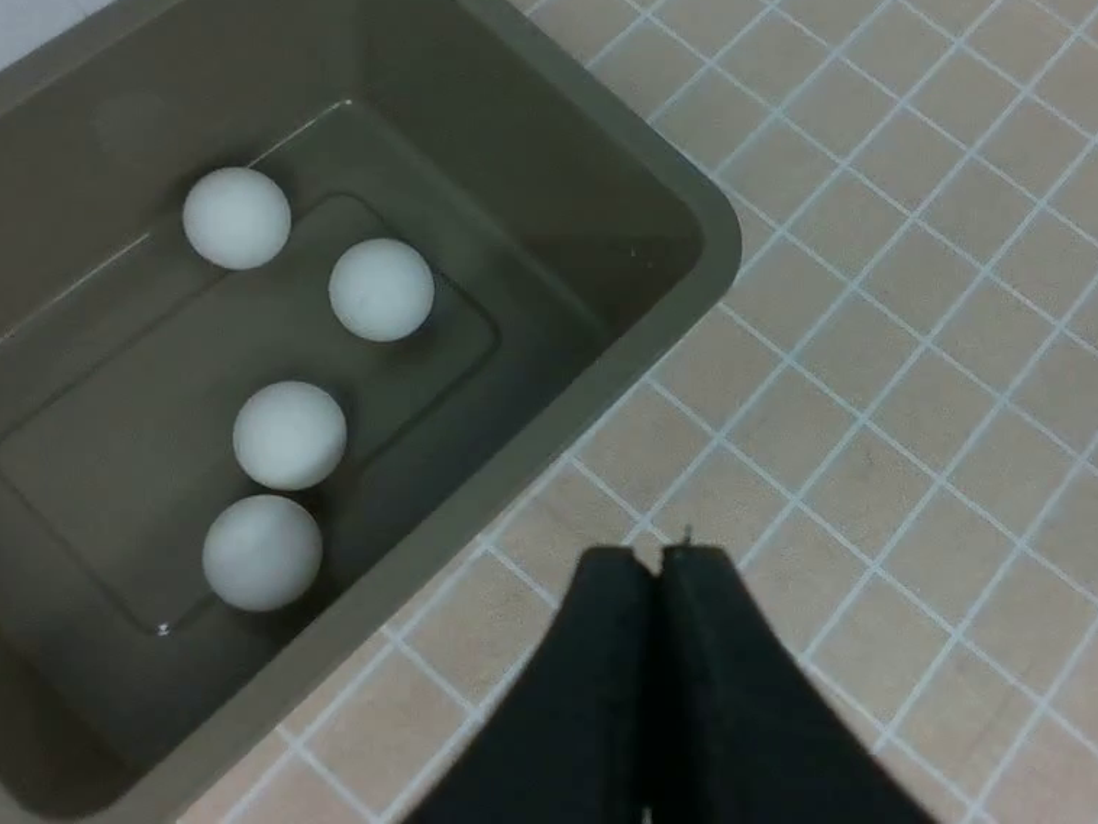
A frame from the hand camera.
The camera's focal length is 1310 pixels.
Query: How far should the jaws open to grab the white table tennis ball at 383,275 (centimeters)? Just the number.
Result: 3.8
